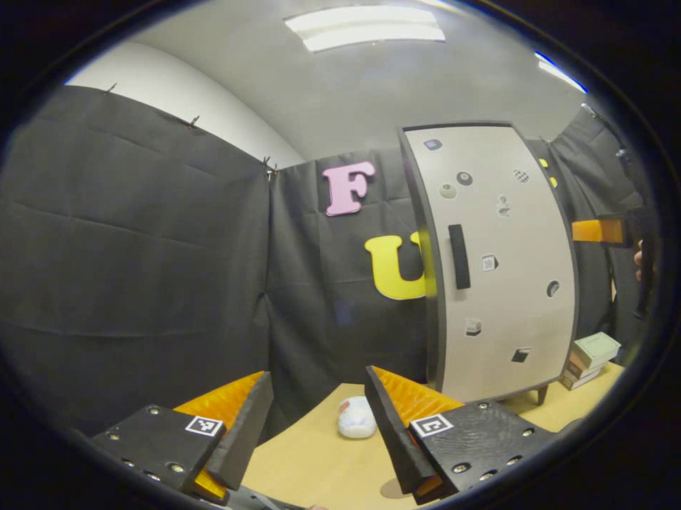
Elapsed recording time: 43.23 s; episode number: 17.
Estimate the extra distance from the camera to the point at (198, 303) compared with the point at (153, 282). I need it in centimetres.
16.7 cm
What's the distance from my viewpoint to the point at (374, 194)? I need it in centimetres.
118.2 cm
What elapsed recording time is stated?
The stated elapsed recording time is 43.23 s.
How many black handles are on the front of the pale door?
One
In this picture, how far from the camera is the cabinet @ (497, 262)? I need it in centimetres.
41.2 cm
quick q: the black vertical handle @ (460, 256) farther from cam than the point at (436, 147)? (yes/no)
no
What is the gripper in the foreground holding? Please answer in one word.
Nothing
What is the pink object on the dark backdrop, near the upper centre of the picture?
A letter F
